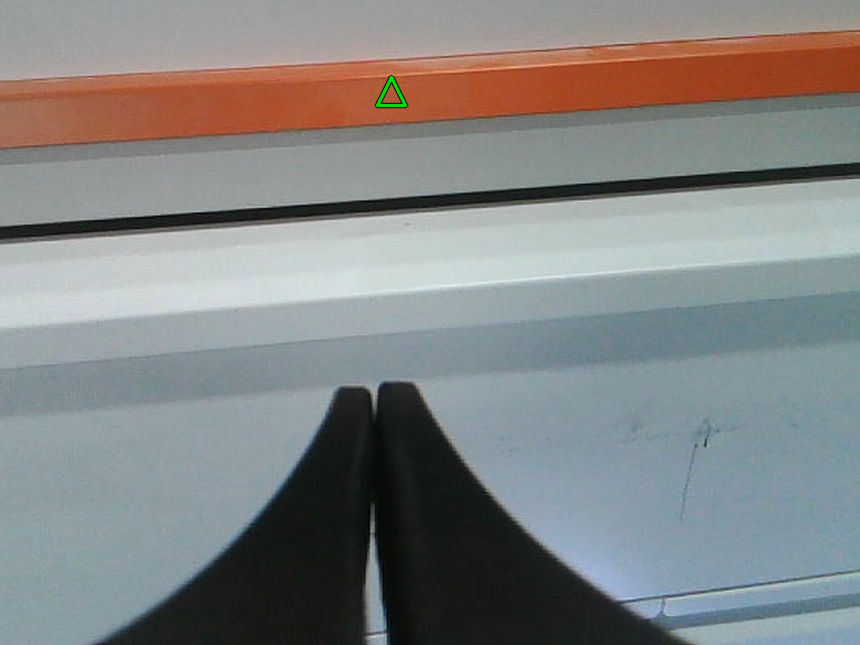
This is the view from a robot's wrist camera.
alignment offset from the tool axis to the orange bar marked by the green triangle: right 0.010 m; up 0.020 m
